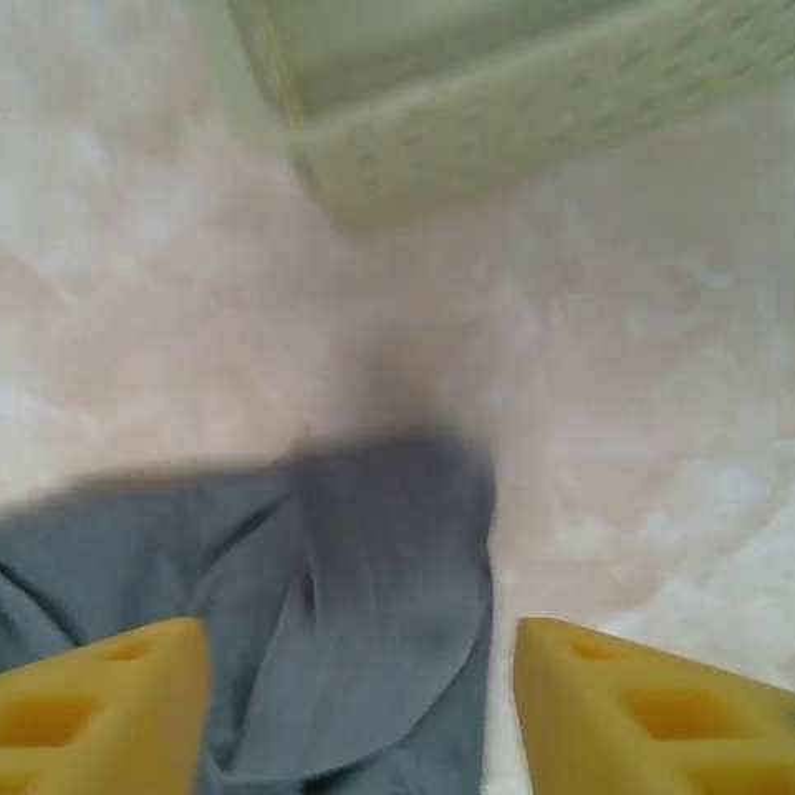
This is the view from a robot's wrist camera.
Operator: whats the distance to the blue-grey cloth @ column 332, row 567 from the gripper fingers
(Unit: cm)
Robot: 11.6
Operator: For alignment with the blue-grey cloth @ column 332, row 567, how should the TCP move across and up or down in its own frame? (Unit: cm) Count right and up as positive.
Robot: -0.8, -6.5
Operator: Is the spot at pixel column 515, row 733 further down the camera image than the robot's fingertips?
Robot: yes
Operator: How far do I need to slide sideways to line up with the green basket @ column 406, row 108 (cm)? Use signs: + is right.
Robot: +1.1
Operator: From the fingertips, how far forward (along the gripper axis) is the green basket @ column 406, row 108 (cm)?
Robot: 9.5
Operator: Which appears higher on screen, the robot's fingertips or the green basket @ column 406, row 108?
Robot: the green basket @ column 406, row 108
